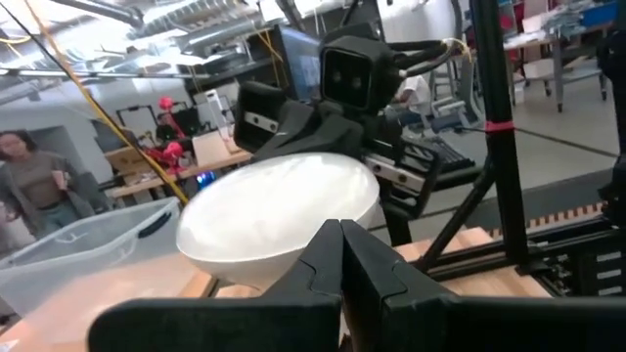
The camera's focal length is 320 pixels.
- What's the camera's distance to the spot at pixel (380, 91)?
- The spot at pixel (380, 91) sits 250 millimetres from the camera.
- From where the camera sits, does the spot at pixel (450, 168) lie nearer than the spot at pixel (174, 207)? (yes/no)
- No
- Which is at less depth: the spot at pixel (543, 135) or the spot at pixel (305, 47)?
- For the spot at pixel (543, 135) versus the spot at pixel (305, 47), closer to the camera is the spot at pixel (305, 47).
